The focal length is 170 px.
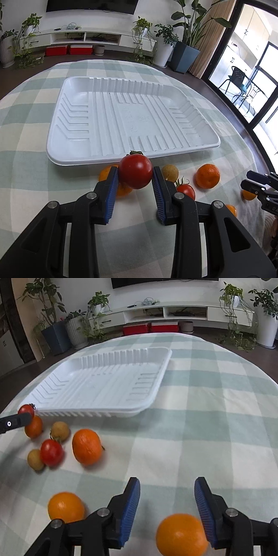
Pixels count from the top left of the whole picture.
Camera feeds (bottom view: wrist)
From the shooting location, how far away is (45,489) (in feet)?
0.49

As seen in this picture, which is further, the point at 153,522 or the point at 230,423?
the point at 230,423

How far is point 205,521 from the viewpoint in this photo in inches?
2.65

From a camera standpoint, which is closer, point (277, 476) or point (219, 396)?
point (277, 476)

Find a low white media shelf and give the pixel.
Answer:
(166, 313)

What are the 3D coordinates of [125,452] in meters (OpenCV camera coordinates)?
(-0.014, 0.035, 0.159)

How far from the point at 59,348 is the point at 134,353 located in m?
2.17

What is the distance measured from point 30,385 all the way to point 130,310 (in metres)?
1.60

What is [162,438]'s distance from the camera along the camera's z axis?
16.2 cm

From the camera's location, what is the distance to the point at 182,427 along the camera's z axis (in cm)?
16.6

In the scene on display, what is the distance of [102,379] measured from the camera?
28.0cm

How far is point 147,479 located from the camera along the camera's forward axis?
134mm

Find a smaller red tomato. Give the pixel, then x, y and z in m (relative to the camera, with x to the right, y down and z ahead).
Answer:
[51, 453], at (-0.096, 0.035, 0.159)

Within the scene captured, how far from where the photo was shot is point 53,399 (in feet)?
0.90

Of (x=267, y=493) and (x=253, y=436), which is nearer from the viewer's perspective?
(x=267, y=493)

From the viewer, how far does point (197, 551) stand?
69mm

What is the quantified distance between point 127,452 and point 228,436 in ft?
0.33

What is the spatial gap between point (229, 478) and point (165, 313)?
1.83 metres

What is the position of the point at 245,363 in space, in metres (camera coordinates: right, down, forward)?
(0.189, -0.107, 0.248)

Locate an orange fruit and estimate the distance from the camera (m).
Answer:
(33, 426), 0.202 m
